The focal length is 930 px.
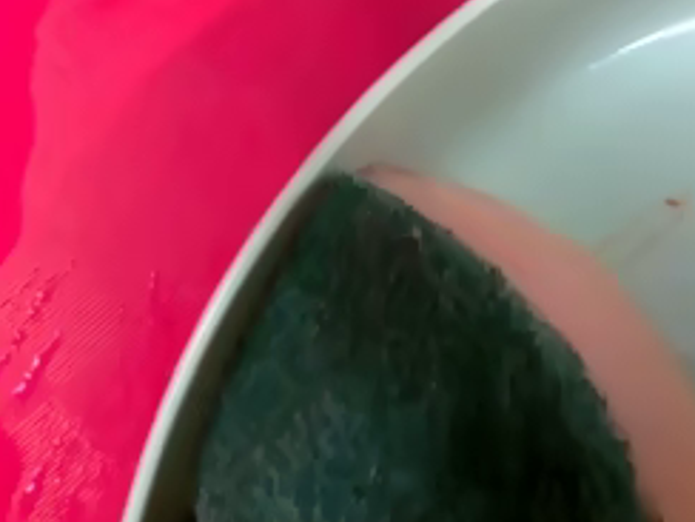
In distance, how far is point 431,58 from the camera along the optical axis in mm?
98

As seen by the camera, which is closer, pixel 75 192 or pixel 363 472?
pixel 363 472

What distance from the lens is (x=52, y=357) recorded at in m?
0.10

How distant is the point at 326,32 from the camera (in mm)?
108

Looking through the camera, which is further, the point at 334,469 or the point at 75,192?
the point at 75,192

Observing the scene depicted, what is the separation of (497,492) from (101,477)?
1.87 inches

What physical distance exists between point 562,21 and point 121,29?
4.9 cm

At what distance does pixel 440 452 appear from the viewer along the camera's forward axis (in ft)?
0.28

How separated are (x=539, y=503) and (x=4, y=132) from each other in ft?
0.23

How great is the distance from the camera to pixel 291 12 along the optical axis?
0.11 meters

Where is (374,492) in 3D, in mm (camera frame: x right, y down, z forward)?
(2, 20, 82)

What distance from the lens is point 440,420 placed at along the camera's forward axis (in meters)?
0.08

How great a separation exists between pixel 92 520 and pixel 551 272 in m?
0.06

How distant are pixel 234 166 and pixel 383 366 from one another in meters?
0.04

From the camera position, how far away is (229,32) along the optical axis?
10.6cm

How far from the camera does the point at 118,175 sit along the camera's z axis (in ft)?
0.34

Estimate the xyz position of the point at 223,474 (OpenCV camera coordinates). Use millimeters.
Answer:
(-11, 18, 79)

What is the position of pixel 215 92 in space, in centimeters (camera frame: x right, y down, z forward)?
(-1.6, -2.0, 10.6)

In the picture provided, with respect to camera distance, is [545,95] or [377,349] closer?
[377,349]

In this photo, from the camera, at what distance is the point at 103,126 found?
0.342 ft
